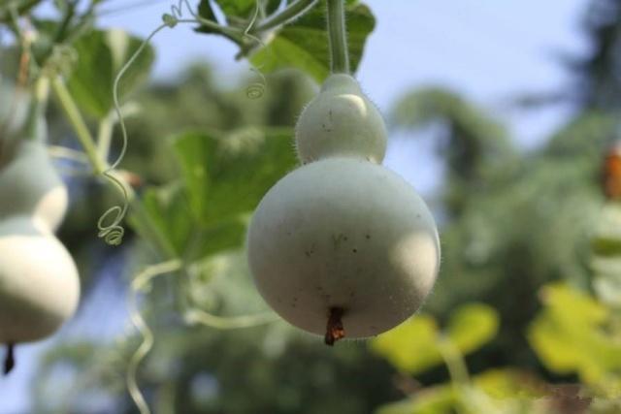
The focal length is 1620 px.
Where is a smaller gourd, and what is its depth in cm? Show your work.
Pixel: (343, 227)
Endpoints: (337, 76), (346, 335)
Apparent span = √((346 - 337)² + (335 - 76)²) = 259 px
Actual span ≈ 9.2 cm
Depth = focal length × actual span / apparent span = 1620 × 9.2 / 259 = 57.5 cm
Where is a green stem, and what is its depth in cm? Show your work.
Pixel: (102, 167)
Endpoints: (51, 79), (170, 258)
Apparent span = √((170 - 51)² + (258 - 79)²) = 215 px
Actual span ≈ 11.4 cm
Depth = focal length × actual span / apparent span = 1620 × 11.4 / 215 = 85.9 cm
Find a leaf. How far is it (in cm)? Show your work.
Pixel: (218, 188)
Endpoints: (166, 238), (288, 128)
Apparent span = √((288 - 166)² + (238 - 128)²) = 164 px
Actual span ≈ 9.2 cm
Depth = focal length × actual span / apparent span = 1620 × 9.2 / 164 = 90.9 cm
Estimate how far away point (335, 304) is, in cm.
57.0
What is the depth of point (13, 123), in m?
0.771
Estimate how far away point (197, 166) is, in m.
0.905
